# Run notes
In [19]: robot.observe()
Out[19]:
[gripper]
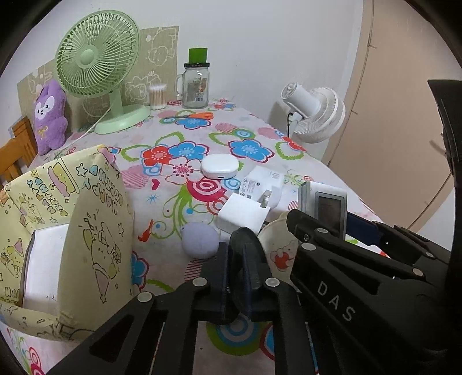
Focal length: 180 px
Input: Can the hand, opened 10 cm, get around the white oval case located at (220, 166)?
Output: Yes.
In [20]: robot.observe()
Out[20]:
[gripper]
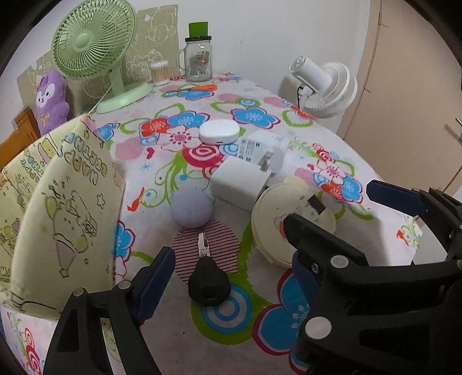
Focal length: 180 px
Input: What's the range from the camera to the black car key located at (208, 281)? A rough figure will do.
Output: About 12 cm.
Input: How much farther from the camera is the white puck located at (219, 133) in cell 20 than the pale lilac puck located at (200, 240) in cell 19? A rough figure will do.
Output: 4 cm.
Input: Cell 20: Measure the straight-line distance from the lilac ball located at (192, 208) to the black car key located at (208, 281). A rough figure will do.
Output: About 6 cm.
